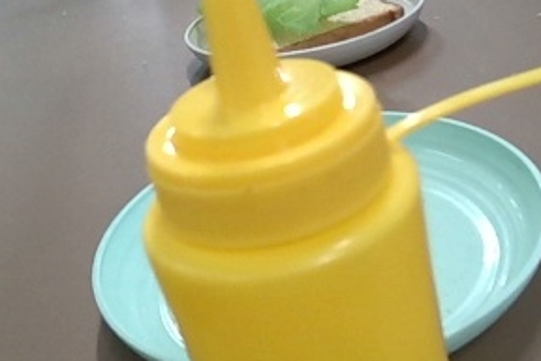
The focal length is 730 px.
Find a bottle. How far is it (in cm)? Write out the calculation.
Position in the image: (299, 333)
Edges: (162, 288), (429, 244)
Size in the image = √((429 − 162)² + (288 − 244)²) = 271 px
Real size ≈ 4.1 cm
Depth = focal length × real size ÷ size in the image = 730 × 4.1 ÷ 271 = 11.0 cm
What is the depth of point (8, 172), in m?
0.490
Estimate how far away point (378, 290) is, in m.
0.104
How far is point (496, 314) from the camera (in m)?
0.248
